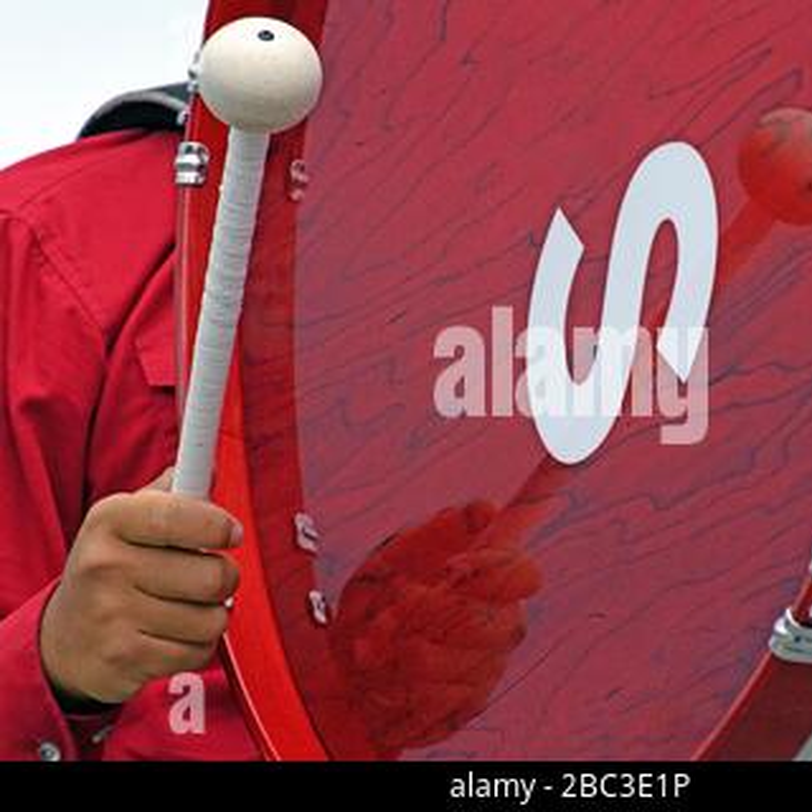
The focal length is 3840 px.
From where this photo was taken, how far away is the spot at (323, 506)? No need to be exact. About 8 ft
From the camera, how far is the drum mallet? No need to be exact. About 6 ft
Could you estimate how far the white mallet head at (260, 74) is from the camera? No need to be exact. About 6 ft
camera to the spot at (295, 427) distance pls
No need to be exact. About 8 ft
What distance separates the spot at (780, 417) from the camera? No need to be exact. About 7 ft
the camera and the spot at (628, 549) less than 5 ft apart? Yes or no? No
Straight-line distance, the spot at (323, 506) to the spot at (628, 549)? No need to be exact. About 1 ft
